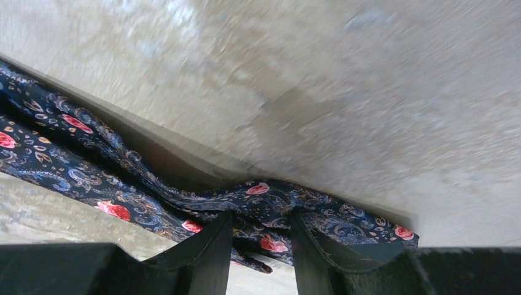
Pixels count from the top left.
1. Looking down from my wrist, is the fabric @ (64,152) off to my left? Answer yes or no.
yes
